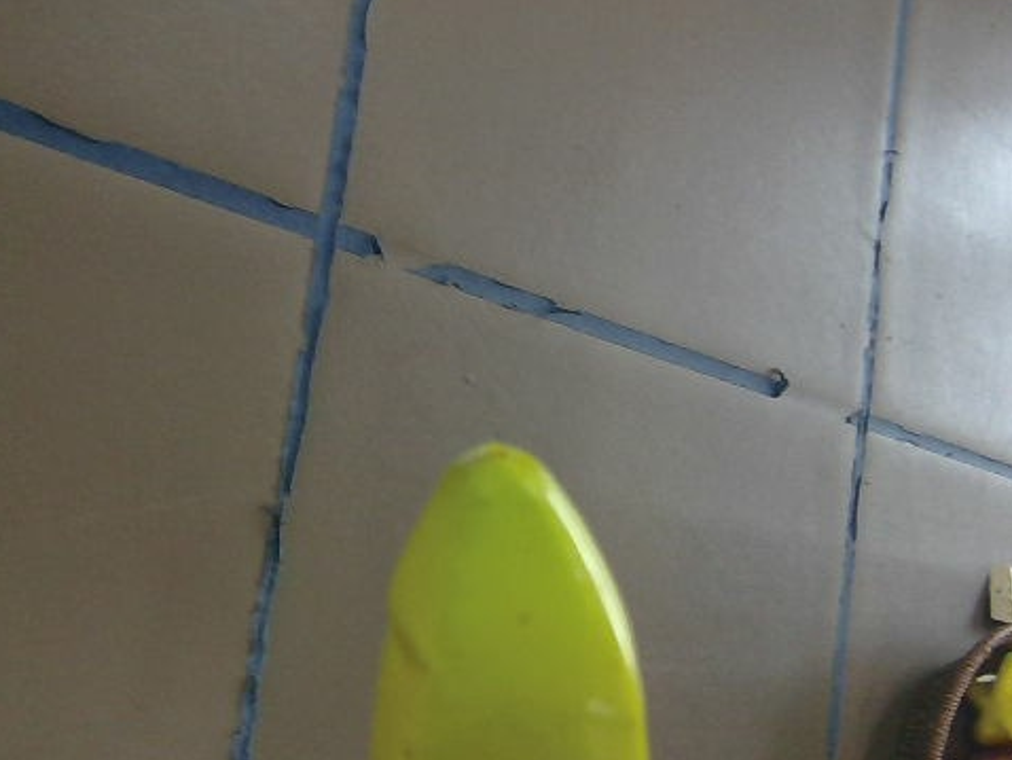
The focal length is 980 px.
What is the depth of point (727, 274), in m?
0.535
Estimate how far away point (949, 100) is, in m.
0.685
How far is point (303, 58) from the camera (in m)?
0.379
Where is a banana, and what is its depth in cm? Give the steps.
Location: (511, 746)
Opposite edges: (382, 670), (638, 670)
Apparent size = 638 - 382 = 256 px
Actual size ≈ 3.9 cm
Distance from the camera = focal length * actual size / apparent size = 980 * 3.9 / 256 = 14.9 cm
